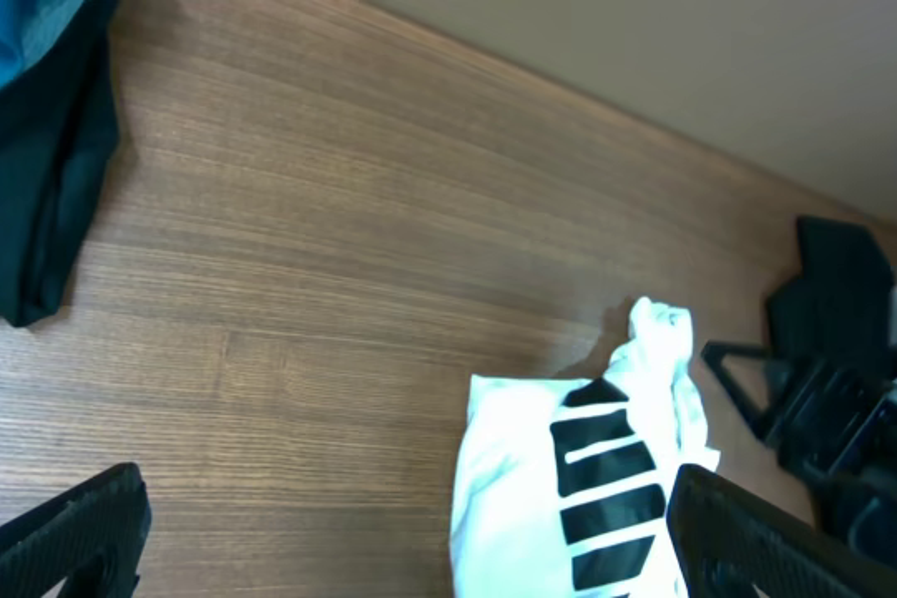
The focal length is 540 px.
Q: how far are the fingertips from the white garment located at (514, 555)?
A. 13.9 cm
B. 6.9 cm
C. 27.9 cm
C.
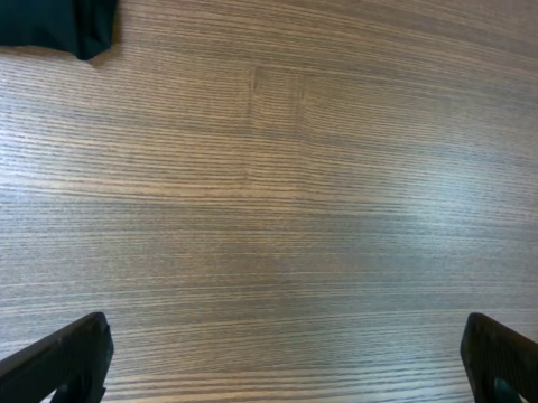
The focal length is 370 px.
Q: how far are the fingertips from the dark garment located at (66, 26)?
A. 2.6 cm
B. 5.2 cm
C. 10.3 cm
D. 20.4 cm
D.
